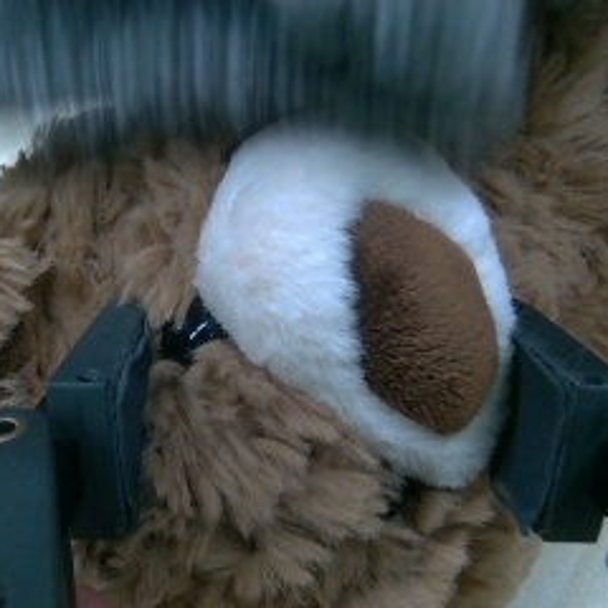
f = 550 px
Can you estimate how long the brown nose is in m? Leave out the unit. -> 0.033
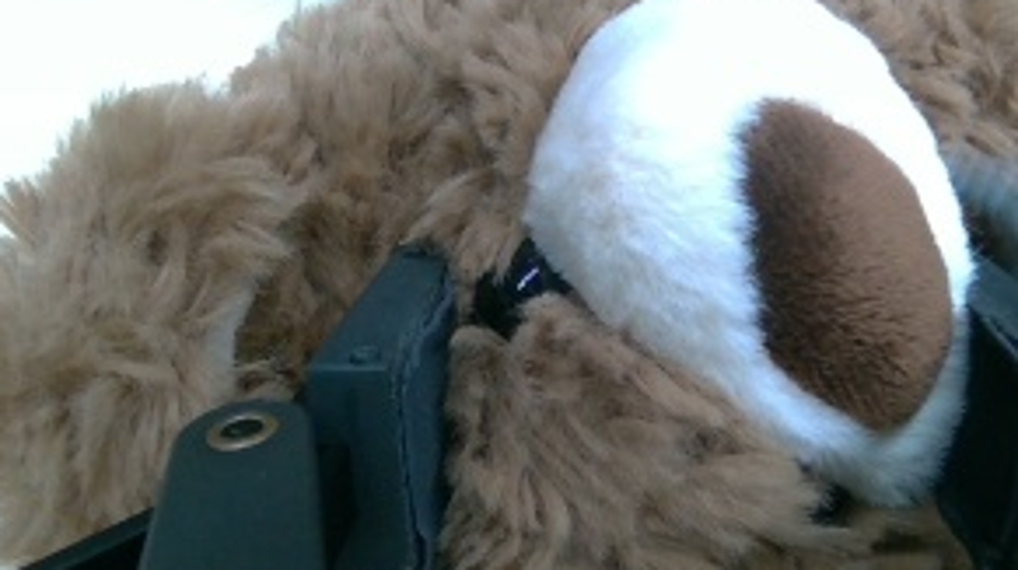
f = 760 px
Can you estimate how long the dark brown nose is in m? Leave out the unit. -> 0.034
